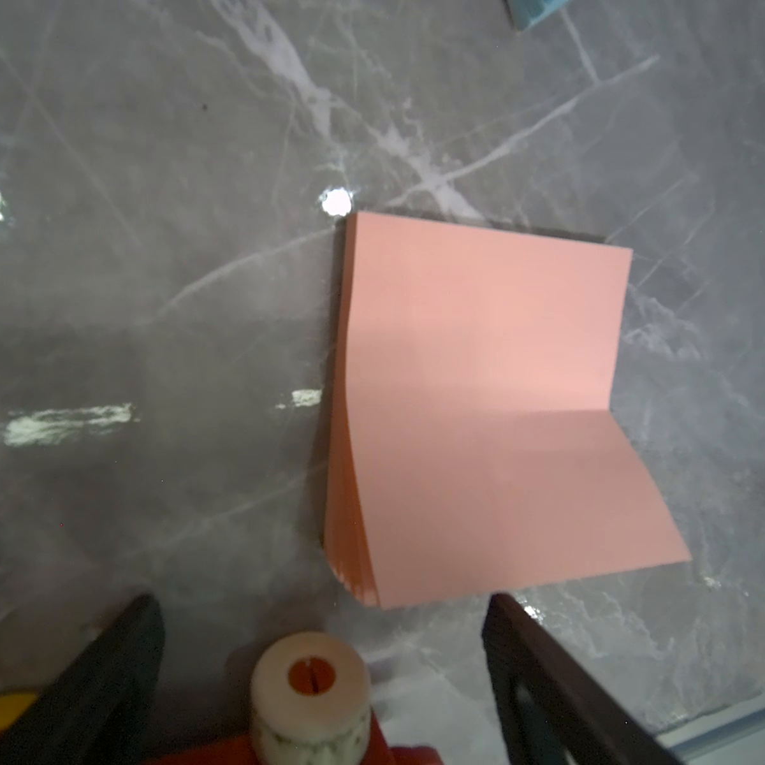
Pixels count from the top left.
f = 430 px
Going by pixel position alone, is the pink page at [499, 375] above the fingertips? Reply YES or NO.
YES.
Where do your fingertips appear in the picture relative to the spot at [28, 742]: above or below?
In the picture, the fingertips are above the spot at [28, 742].
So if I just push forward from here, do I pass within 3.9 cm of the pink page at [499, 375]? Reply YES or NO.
NO
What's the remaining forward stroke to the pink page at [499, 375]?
The pink page at [499, 375] is 1.3 in ahead.
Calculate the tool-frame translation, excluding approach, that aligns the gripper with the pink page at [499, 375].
You'd move 1.7 in right and 1.6 in up.
